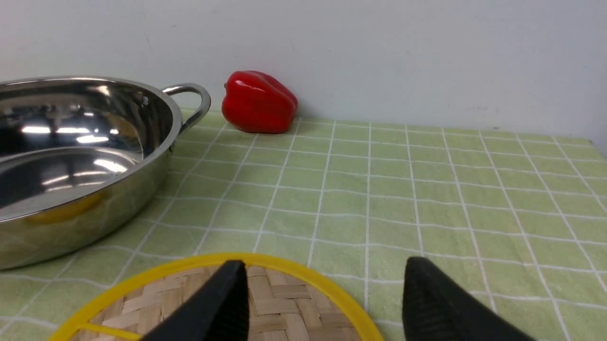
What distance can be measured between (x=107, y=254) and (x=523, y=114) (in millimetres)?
451

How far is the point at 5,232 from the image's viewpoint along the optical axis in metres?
0.236

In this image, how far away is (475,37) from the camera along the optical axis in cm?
45.2

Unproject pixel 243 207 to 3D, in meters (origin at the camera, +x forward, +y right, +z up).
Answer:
(0.347, -0.049, -0.026)

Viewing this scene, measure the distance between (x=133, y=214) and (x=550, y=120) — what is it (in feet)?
1.486

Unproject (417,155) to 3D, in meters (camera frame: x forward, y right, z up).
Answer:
(0.441, 0.117, 0.021)

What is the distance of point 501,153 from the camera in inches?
17.77

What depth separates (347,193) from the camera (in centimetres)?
37.3

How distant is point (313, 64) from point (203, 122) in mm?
144

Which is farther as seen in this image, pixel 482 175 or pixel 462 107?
pixel 462 107

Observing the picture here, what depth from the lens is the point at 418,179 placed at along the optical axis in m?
0.399

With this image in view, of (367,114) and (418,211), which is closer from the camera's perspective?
(418,211)

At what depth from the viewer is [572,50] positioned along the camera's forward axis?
445 mm

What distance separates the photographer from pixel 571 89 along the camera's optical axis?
1.537 ft

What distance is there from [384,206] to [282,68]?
232 millimetres

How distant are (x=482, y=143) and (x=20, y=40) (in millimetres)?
576

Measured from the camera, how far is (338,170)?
0.408 m

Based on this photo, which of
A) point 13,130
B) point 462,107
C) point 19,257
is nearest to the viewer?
point 19,257

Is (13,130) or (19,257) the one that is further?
(13,130)

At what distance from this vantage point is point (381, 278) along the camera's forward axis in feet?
0.920

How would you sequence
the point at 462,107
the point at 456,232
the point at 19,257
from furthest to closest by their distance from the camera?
the point at 462,107 → the point at 456,232 → the point at 19,257

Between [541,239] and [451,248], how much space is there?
7.4 cm

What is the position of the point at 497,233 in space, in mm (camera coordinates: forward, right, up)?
(331, 149, -44)
